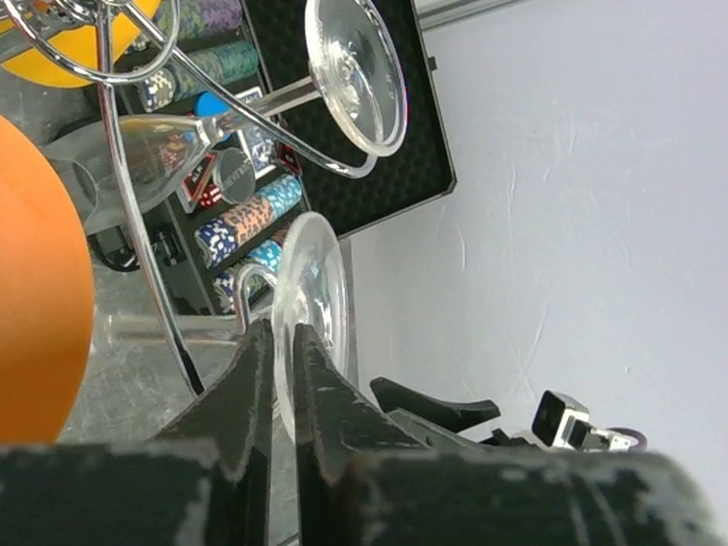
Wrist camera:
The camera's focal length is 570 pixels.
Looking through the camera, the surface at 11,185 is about 9 cm away.
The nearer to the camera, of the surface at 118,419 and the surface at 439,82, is the surface at 118,419.
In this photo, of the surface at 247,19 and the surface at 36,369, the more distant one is the surface at 247,19.
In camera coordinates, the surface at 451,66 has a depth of 88 cm.
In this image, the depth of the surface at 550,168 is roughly 82 cm.
